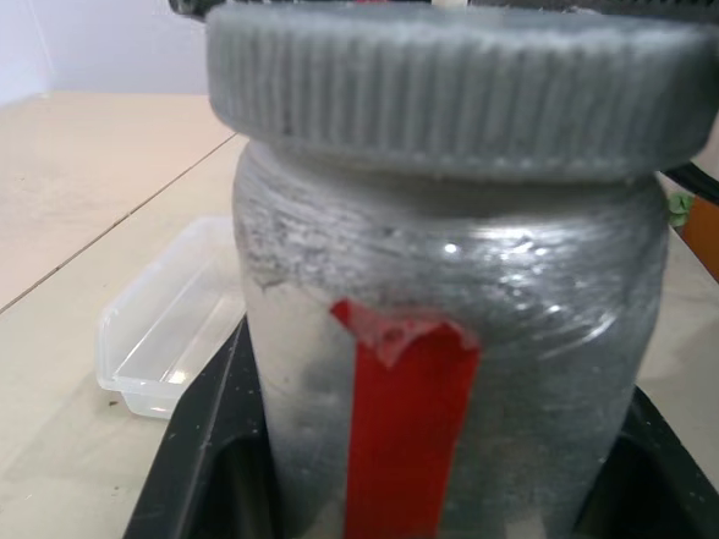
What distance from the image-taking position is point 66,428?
20.6cm

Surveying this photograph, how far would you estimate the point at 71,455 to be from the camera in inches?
7.68

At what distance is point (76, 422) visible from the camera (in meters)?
0.208

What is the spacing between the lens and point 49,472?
18.8cm

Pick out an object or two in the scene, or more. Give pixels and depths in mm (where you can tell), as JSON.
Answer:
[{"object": "box", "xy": [171, 336]}, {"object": "ribbed lid", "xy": [462, 91], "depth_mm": 48}, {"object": "jar", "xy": [445, 378], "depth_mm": 58}]

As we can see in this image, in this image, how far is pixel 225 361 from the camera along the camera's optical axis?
70 mm

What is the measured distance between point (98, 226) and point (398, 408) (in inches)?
14.80

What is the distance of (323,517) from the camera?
0.060 m

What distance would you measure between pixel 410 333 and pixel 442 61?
0.096 ft

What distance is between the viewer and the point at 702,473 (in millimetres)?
60

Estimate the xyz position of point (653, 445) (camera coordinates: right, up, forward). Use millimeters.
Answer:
(38, -23, 62)

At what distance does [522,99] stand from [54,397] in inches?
9.76

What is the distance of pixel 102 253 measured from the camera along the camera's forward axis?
334mm

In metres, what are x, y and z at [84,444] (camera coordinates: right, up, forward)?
(-0.116, -0.074, 0.199)
